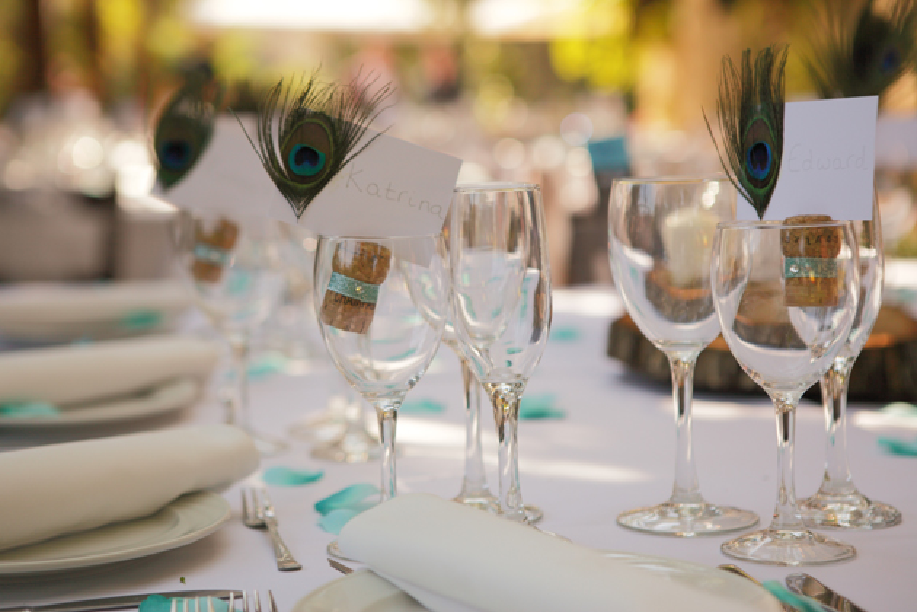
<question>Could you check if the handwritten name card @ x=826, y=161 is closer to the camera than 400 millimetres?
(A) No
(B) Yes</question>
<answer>A</answer>
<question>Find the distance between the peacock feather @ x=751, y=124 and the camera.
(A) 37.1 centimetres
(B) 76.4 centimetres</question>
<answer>B</answer>
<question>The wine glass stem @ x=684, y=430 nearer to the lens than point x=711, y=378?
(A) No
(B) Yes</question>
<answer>B</answer>
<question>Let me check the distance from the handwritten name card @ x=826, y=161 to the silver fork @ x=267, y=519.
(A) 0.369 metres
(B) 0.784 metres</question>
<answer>A</answer>
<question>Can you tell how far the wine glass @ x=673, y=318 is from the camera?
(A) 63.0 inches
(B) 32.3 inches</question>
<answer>B</answer>
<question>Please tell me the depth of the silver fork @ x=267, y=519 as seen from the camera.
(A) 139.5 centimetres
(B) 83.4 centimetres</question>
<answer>B</answer>
